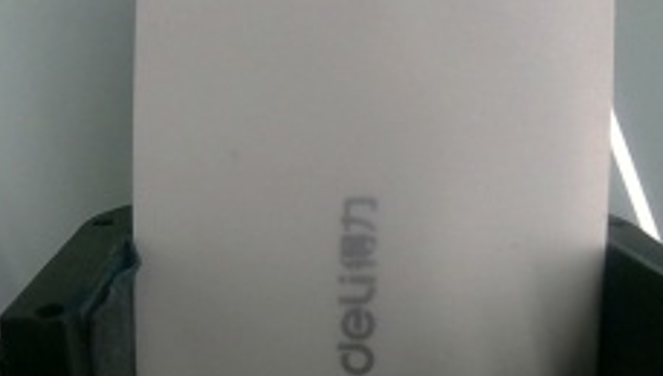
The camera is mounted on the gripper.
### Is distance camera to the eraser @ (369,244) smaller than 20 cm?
yes

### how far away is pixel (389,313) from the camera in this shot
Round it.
~9 cm

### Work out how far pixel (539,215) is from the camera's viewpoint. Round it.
~9 cm

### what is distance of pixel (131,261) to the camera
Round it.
~8 cm

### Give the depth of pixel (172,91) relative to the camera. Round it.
~9 cm

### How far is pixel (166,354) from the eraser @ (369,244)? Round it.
~3 cm

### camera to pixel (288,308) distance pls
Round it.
~9 cm

